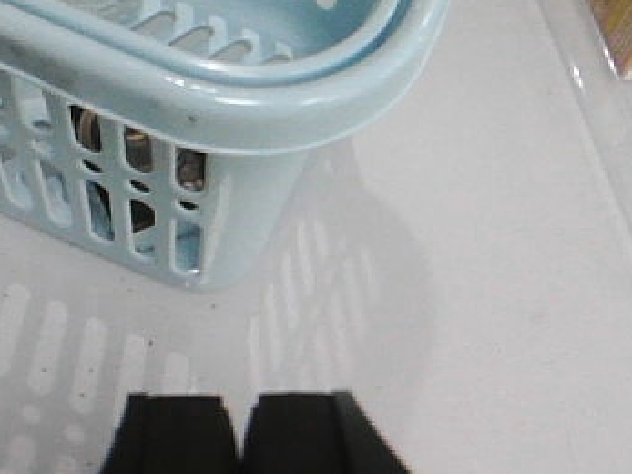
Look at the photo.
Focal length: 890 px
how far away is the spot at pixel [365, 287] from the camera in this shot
41.8 centimetres
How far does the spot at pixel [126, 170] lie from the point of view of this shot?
30.0 centimetres
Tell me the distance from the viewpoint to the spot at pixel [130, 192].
31.5 centimetres
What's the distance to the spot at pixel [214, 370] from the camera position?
38.5 centimetres
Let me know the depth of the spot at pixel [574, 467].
39.4 centimetres
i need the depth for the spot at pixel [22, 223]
39.6 centimetres
